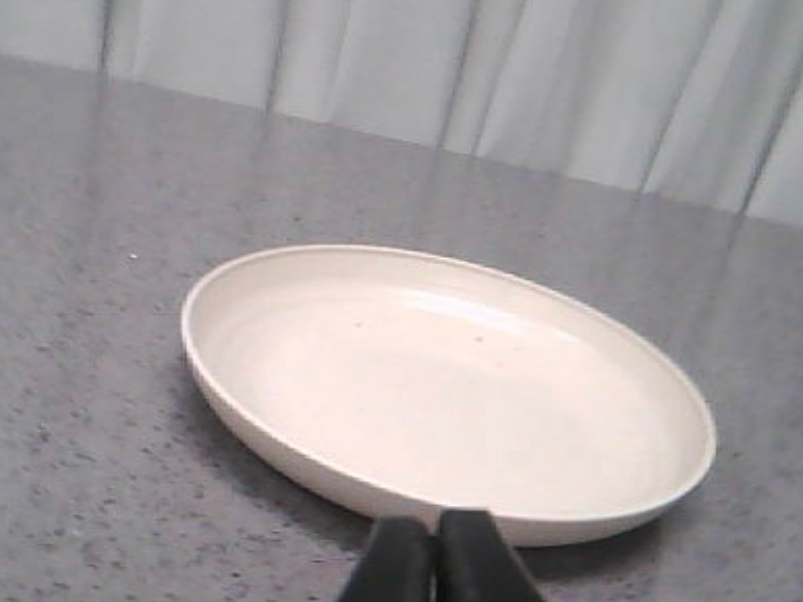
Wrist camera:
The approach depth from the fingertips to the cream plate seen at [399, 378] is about 10.3 inches.
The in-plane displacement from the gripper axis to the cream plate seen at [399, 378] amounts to 0.3 inches left and 3.7 inches down.
